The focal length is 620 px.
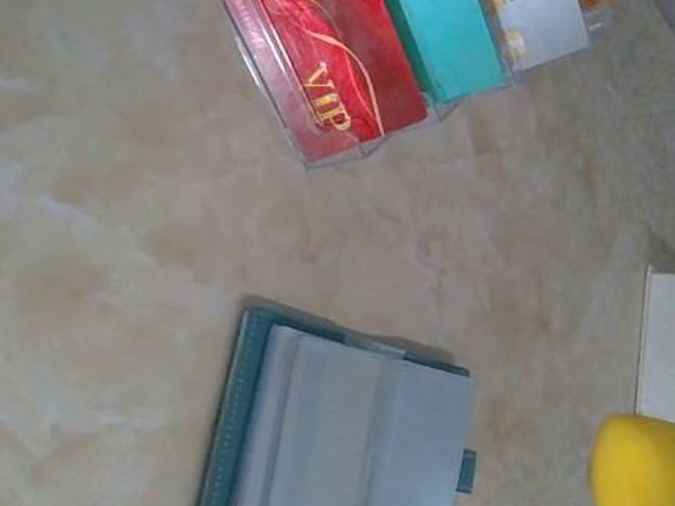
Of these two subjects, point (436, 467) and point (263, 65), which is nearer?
point (263, 65)

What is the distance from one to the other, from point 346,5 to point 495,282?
21.9 cm

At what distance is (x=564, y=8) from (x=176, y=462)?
22.1cm

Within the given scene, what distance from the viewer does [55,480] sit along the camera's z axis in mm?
188

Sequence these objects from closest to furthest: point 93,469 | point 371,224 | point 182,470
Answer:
point 93,469
point 182,470
point 371,224

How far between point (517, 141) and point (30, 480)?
13.39 inches

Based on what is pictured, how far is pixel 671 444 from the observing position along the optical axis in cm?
8.4

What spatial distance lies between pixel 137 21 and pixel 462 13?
118 mm

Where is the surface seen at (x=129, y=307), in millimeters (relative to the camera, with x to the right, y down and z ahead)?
(-71, 19, 205)

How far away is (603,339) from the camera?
517mm

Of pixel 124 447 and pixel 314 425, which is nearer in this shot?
pixel 124 447

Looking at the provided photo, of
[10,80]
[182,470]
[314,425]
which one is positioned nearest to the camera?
[10,80]

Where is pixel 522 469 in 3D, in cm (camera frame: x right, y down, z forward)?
(11.8, 13.9, 41.7)

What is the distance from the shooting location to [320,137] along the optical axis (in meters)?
0.253

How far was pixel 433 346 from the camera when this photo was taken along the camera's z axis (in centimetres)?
34.0

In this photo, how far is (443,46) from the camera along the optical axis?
0.233 m

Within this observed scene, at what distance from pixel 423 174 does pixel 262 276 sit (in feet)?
0.402

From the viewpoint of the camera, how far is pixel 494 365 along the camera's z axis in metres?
0.388

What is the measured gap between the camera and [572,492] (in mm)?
475

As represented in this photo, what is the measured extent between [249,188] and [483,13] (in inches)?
4.31

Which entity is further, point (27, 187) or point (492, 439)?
point (492, 439)

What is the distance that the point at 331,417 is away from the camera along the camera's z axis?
0.865 feet

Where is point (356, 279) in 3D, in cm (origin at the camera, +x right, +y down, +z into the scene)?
(0.8, 1.2, 29.3)
